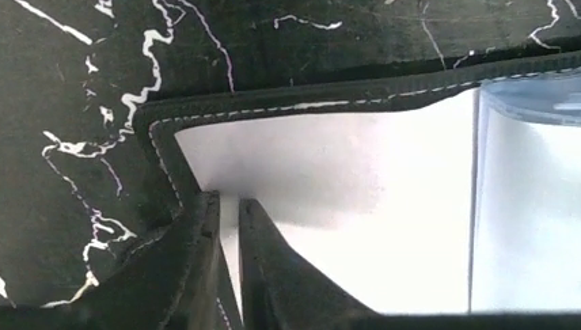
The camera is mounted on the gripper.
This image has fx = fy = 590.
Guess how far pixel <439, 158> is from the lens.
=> Around 5.3 in.
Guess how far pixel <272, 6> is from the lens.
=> Around 4.5 in.
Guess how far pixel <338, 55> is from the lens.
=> Around 4.7 in.
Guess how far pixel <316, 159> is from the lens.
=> Around 5.4 in.
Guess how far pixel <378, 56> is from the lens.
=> Around 4.7 in.
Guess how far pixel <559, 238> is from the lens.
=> Around 5.4 in.
